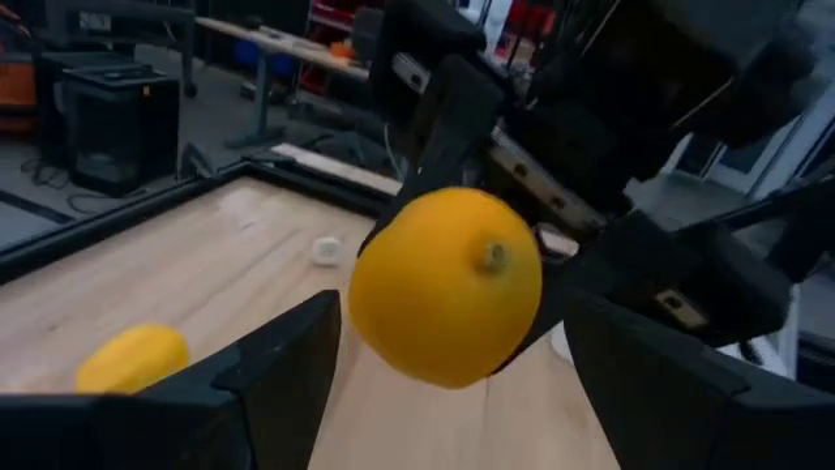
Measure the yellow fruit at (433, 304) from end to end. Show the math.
Actual span ~ 5.3 cm
Opposite edges: (382, 356), (520, 218)
Span in pixels = sqrt((520 - 382)**2 + (356 - 218)**2) = 195 px
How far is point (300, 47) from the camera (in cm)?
277.3
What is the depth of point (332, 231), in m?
0.539
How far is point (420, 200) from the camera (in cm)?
11.7
